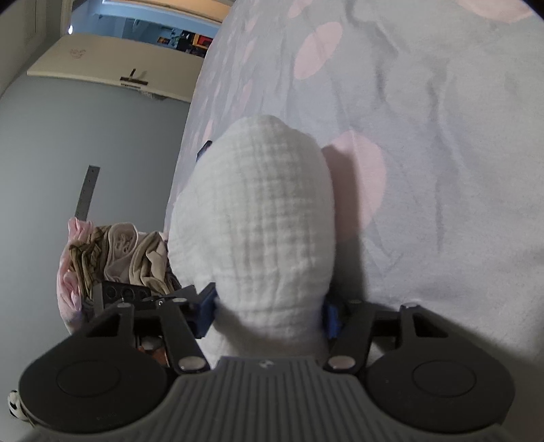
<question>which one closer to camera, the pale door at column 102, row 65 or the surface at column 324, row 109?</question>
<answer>the surface at column 324, row 109</answer>
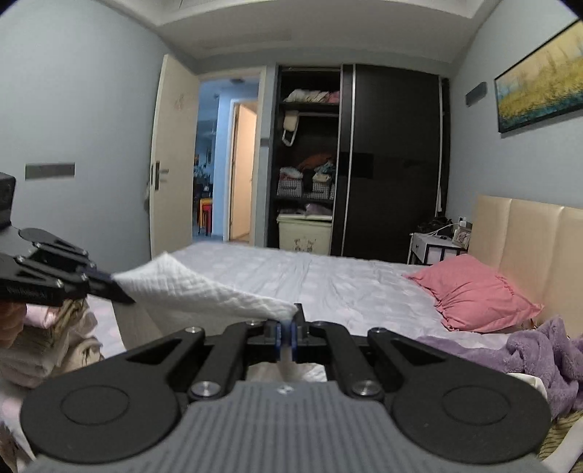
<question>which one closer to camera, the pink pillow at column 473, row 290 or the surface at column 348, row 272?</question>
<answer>the pink pillow at column 473, row 290</answer>
